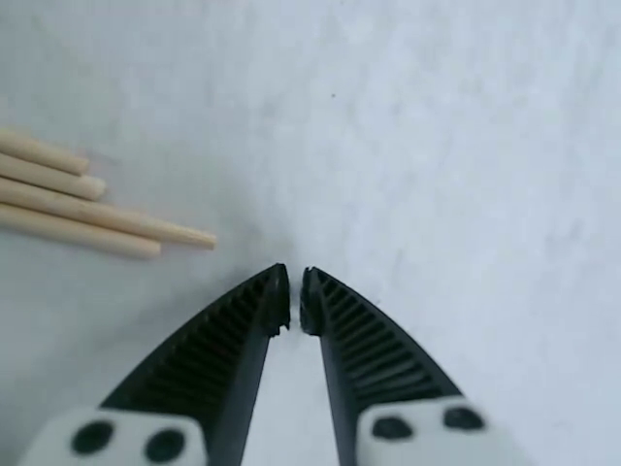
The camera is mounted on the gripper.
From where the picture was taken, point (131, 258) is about 13 centimetres away.
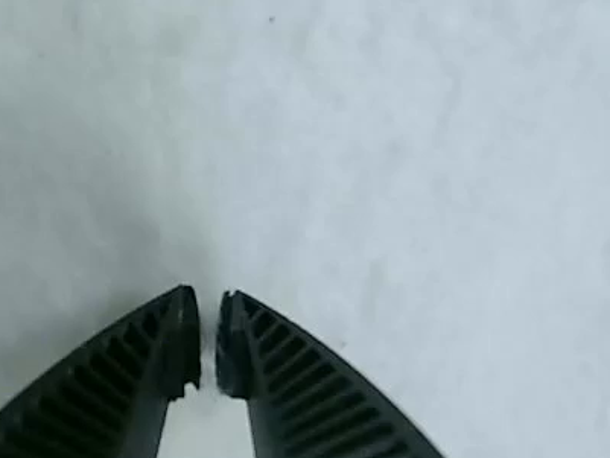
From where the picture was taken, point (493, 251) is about 18 centimetres away.
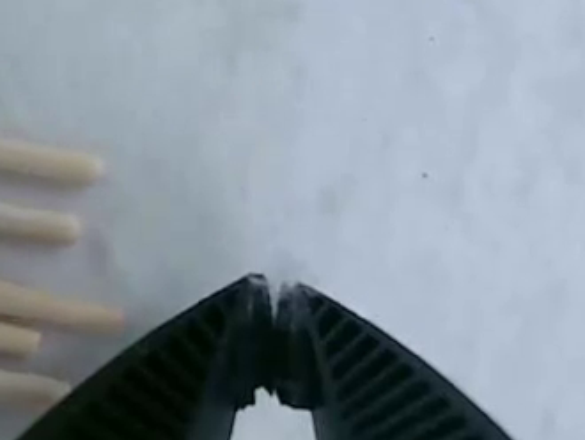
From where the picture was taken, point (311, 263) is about 14 centimetres away.
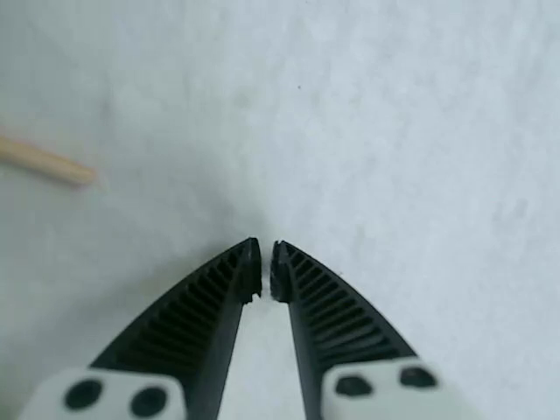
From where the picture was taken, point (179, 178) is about 13 centimetres away.
